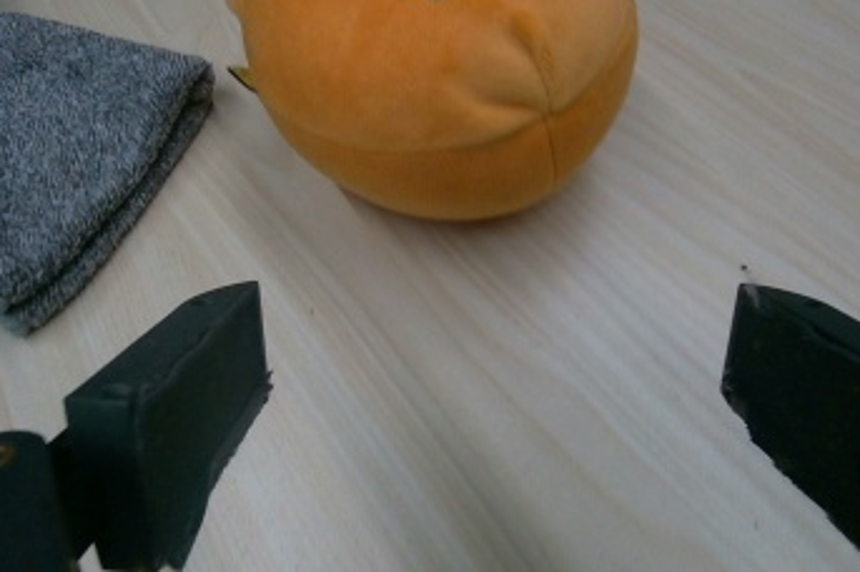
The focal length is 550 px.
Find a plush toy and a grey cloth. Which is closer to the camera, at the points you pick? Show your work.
Plush toy: at (442, 84), depth ~ 14.5 cm
Grey cloth: at (38, 146), depth ~ 23.1 cm
Comparison: 14.5 < 23.1
Closer to the camera: plush toy
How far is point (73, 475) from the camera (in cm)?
6.0
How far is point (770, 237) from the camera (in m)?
0.21
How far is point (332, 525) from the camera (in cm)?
16.7
